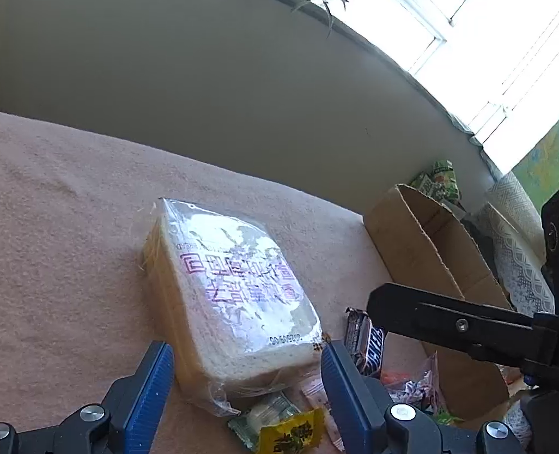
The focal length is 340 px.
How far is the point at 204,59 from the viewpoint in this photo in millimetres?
561

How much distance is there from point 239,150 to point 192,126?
125 millimetres

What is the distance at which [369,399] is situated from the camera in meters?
0.08

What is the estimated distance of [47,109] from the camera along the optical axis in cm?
51.2

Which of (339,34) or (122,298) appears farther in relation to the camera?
(339,34)

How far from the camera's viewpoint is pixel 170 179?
251 millimetres

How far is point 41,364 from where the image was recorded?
0.11m

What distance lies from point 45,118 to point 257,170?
1.621 feet

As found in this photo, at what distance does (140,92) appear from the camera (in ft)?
1.86

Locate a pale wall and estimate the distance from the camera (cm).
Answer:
(171, 62), 54.5 cm

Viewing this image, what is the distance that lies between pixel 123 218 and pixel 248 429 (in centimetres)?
14.8

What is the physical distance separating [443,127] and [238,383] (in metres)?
0.93

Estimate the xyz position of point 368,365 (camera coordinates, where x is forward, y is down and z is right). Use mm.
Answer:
(205, 91, 61)

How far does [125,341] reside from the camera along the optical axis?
14.6 cm

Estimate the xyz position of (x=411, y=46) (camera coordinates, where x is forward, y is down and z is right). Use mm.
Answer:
(1425, -918, 678)

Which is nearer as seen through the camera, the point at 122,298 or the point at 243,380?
the point at 243,380

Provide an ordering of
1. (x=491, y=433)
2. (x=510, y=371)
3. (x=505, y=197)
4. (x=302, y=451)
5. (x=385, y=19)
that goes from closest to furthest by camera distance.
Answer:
(x=491, y=433)
(x=302, y=451)
(x=510, y=371)
(x=505, y=197)
(x=385, y=19)

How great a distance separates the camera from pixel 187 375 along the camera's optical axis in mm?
138
